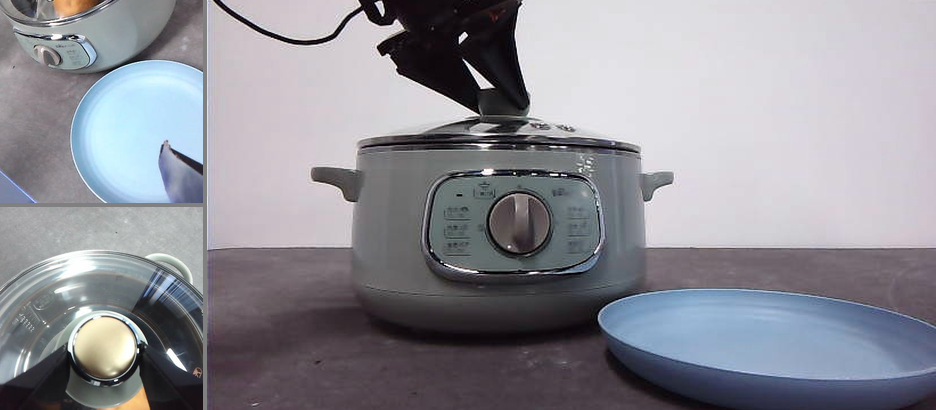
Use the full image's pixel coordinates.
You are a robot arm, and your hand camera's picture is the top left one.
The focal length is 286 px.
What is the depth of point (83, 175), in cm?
36.5
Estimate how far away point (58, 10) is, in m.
0.407
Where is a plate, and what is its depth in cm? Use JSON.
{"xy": [156, 130], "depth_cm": 36.9}
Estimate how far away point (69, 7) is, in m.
0.392
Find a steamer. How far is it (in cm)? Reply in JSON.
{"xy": [125, 20], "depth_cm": 34.4}
